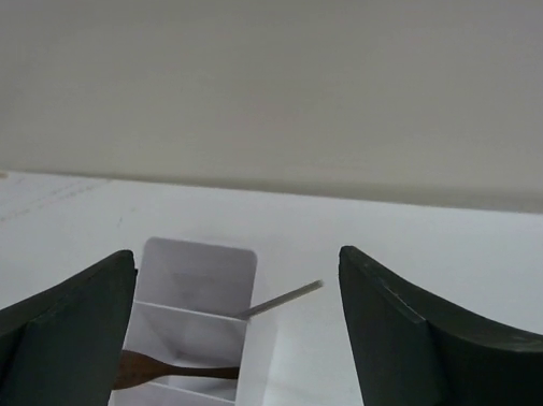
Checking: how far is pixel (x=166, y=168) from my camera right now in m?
It's about 0.536 metres away.

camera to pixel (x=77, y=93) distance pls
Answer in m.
I'd estimate 0.456 metres.

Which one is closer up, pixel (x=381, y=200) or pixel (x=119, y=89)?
Pixel (x=119, y=89) is in front.

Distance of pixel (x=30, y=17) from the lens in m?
Maybe 0.383 metres.

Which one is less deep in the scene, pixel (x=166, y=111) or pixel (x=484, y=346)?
Should be pixel (x=484, y=346).

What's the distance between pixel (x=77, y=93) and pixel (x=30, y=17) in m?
It's about 0.091 metres.

